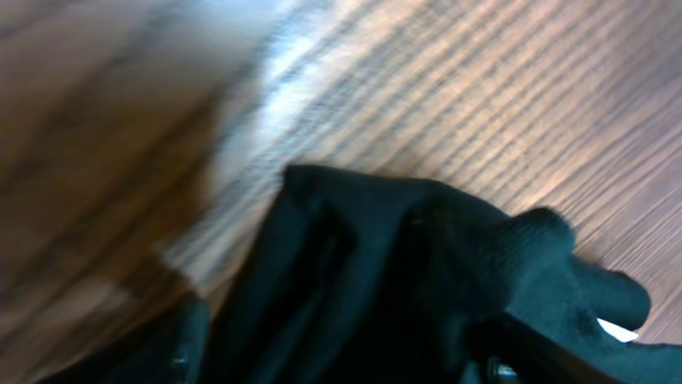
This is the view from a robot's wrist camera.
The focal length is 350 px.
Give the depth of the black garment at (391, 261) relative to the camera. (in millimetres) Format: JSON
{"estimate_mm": 104}
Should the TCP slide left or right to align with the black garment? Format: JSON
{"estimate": "right"}
